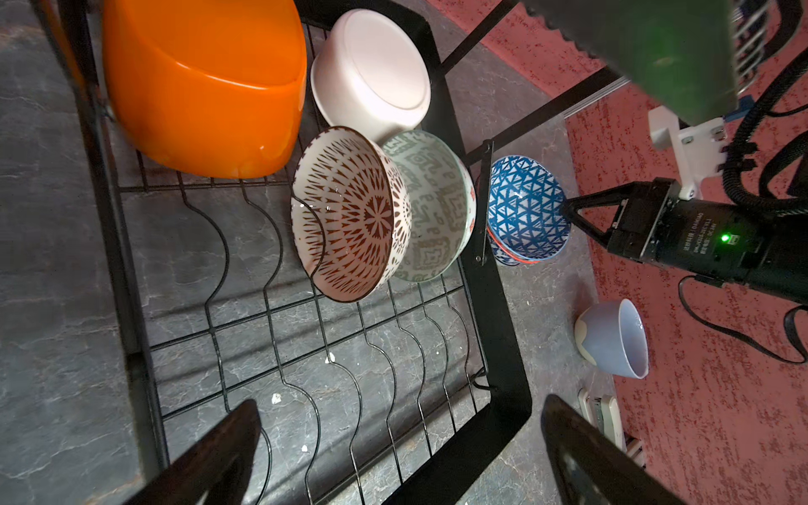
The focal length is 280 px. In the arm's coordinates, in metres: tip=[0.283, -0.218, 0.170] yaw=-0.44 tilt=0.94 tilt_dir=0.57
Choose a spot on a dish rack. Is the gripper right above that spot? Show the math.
Dish rack: at (505, 332)
Going straight down, the gripper lands at: (283, 376)
Gap right in the image: about 0.211 m
Gap up in the image: about 0.029 m
Image right, in the arm's axes = (cos(yaw), sin(yaw)) = (cos(-0.44), sin(-0.44)) = (0.905, -0.426)
Image up, in the arm's axes = (-sin(yaw), cos(yaw)) = (0.426, 0.905)
Move = gap right * image right + gap up * image up = 0.211 * (0.905, -0.426) + 0.029 * (0.426, 0.905) = (0.203, -0.064) m
New position = tip + move = (0.283, -0.218) + (0.203, -0.064) = (0.486, -0.282) m
Length of the move = sqrt(0.203^2 + (-0.064)^2) = 0.213 m
Lined up (within 0.02 m)? 0.213 >= 0.02, so no
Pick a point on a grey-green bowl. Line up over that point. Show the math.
Grey-green bowl: at (436, 205)
Going straight down, the gripper lands at: (283, 376)
Gap right in the image: about 0.116 m
Gap up in the image: about 0.138 m
Image right, in the arm's axes = (cos(yaw), sin(yaw)) = (cos(-0.44), sin(-0.44)) = (0.905, -0.426)
Image up, in the arm's axes = (-sin(yaw), cos(yaw)) = (0.426, 0.905)
Move = gap right * image right + gap up * image up = 0.116 * (0.905, -0.426) + 0.138 * (0.426, 0.905) = (0.164, 0.075) m
New position = tip + move = (0.283, -0.218) + (0.164, 0.075) = (0.447, -0.143) m
Length of the move = sqrt(0.164^2 + 0.075^2) = 0.180 m
Lined up already (within 0.02 m)? 0.180 >= 0.02, so no
